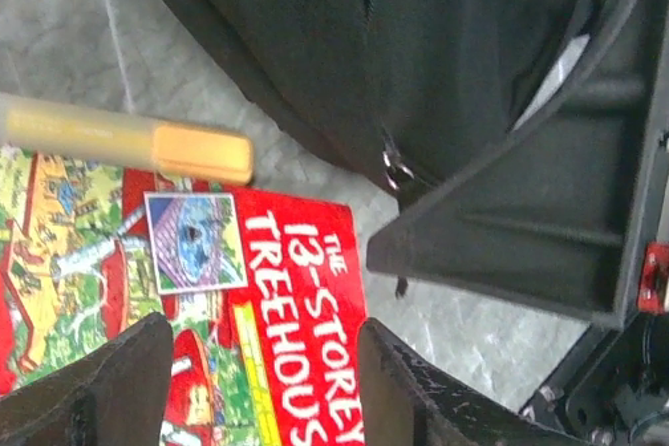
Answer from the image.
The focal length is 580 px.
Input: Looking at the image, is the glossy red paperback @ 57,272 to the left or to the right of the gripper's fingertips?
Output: left
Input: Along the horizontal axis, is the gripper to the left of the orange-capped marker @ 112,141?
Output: No
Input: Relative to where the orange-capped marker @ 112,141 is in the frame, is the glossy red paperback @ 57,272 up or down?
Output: down
